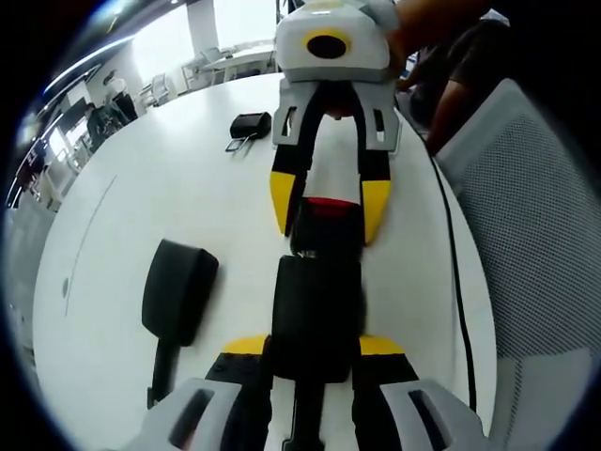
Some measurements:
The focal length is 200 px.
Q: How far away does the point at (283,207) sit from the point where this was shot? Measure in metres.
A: It's roughly 0.148 metres from the lens.
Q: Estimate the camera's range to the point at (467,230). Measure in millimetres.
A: The point at (467,230) sits about 158 millimetres away.
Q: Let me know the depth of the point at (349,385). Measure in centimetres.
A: 10.3 centimetres.
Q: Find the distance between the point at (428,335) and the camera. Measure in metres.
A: I'd say 0.115 metres.
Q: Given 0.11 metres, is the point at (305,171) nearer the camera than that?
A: Nope.
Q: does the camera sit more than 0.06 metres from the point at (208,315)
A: Yep.
